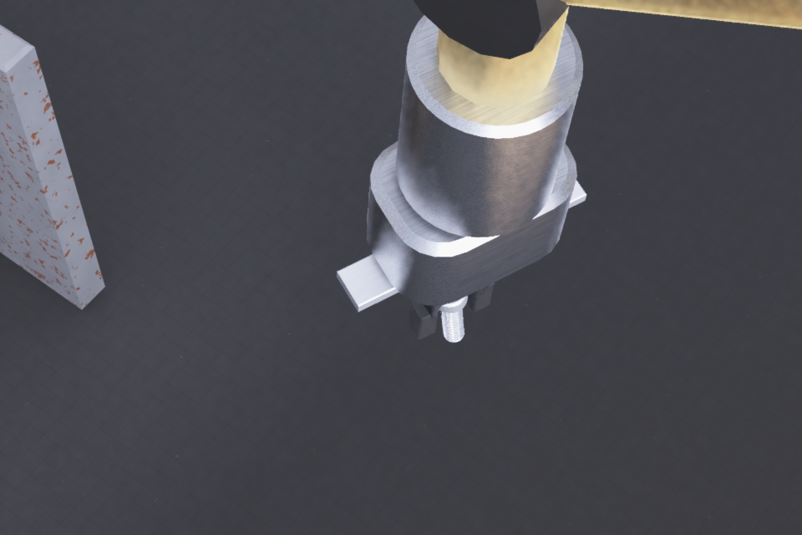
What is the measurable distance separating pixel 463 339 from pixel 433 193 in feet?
3.864

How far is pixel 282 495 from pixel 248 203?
34.5 centimetres

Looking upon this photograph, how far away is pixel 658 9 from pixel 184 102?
4.969ft

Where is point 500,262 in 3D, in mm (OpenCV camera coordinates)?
(39, -2, 704)

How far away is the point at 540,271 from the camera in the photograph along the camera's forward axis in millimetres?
1868

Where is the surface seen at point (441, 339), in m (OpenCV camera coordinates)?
(0.041, 0.074, 1.826)

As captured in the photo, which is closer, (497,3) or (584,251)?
(497,3)

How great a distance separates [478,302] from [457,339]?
0.116ft

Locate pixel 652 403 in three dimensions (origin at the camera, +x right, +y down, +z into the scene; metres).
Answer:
(0.250, 0.135, 1.784)

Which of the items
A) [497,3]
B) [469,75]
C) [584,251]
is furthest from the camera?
[584,251]

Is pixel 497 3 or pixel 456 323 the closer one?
pixel 497 3

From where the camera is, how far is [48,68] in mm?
2020

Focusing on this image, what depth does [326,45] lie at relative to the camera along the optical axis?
2032mm

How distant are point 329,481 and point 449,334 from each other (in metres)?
0.945

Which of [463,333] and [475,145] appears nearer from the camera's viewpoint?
[475,145]

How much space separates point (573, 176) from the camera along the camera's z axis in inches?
27.25

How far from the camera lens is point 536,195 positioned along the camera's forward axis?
658mm

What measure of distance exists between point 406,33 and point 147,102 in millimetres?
303

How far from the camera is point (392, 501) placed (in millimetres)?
1731

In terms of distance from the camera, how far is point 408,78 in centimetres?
61.7

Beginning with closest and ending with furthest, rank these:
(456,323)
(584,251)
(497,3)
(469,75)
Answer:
1. (497,3)
2. (469,75)
3. (456,323)
4. (584,251)

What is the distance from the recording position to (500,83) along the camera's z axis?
23.42 inches

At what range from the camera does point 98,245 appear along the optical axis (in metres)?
1.893
